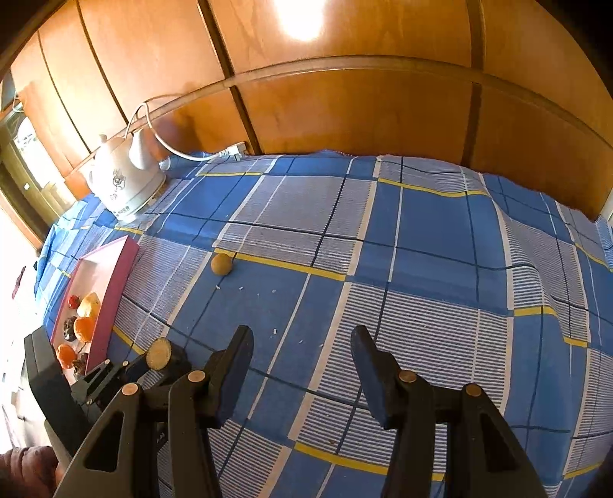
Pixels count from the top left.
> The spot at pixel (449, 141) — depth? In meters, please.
0.267 meters
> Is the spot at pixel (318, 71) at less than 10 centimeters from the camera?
no
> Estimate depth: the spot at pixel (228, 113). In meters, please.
0.357 meters
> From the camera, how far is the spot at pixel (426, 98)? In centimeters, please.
23.0 centimeters
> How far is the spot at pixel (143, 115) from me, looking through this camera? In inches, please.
15.3 inches
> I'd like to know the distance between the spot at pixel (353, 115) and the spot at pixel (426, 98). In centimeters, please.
11.9 centimeters
